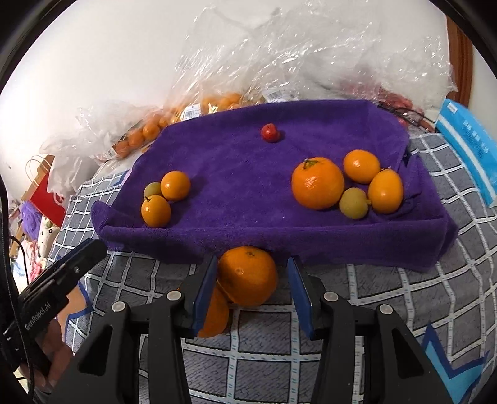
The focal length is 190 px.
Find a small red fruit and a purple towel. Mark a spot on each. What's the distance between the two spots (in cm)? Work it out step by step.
Small red fruit: at (269, 133), depth ≈ 22.0 cm
Purple towel: at (236, 174), depth ≈ 20.9 cm
Gap in the image plane ≈ 6.7 cm
Depth gap = 22.0 − 20.9 = 1.1 cm
Total distance = √(gap in the image plane² + depth gap²) = √(6.7² + 1.1²) = 6.8 cm
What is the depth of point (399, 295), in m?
0.097
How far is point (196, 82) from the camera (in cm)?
28.6
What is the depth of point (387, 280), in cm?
10.8
